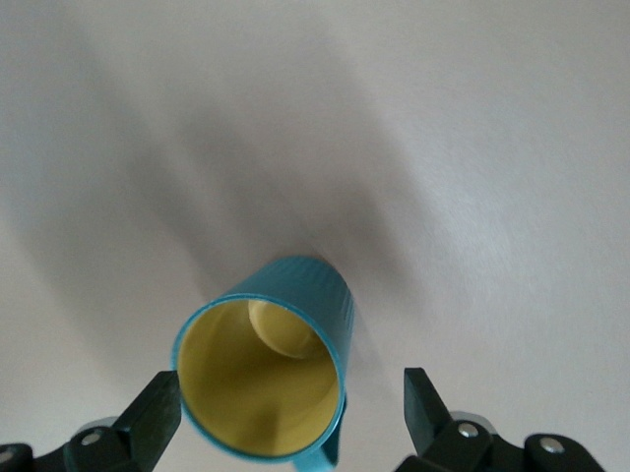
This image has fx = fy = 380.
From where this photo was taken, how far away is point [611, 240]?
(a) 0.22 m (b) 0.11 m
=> a
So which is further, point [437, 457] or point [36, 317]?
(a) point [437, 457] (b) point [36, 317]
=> b
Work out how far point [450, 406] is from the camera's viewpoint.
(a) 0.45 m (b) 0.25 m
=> b
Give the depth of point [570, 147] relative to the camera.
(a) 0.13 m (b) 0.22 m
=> b
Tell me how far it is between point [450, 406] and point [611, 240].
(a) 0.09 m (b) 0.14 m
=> b
